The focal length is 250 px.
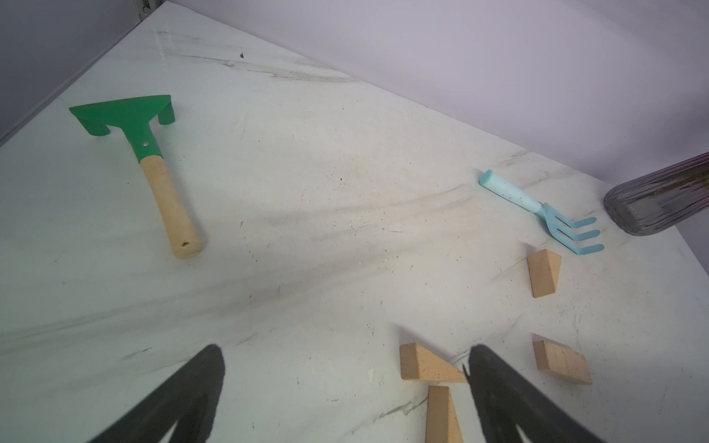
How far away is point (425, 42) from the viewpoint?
0.41m

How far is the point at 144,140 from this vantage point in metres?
0.22

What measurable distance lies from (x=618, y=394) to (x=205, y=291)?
47.4cm

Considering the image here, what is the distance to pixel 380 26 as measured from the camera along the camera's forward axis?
39.6 centimetres

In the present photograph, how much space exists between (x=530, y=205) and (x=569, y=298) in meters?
0.14

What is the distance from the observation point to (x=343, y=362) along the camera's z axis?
0.719ft

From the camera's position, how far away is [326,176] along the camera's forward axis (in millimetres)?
311

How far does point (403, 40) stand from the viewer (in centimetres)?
40.9

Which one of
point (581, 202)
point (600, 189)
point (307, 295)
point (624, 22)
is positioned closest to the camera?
point (307, 295)

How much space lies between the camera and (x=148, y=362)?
0.18 metres

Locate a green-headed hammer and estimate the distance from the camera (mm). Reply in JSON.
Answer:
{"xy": [126, 114], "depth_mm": 221}

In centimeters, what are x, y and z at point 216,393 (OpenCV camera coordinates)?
(-4.8, 6.0, 9.1)

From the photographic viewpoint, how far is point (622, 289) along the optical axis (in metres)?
0.40

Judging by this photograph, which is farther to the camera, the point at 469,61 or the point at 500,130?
the point at 500,130

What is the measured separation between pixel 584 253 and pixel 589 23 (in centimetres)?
32.9

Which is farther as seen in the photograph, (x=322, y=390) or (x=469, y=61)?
(x=469, y=61)

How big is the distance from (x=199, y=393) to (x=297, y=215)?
20.0cm

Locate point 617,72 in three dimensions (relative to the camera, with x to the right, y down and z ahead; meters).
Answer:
(0.452, -0.230, 0.418)
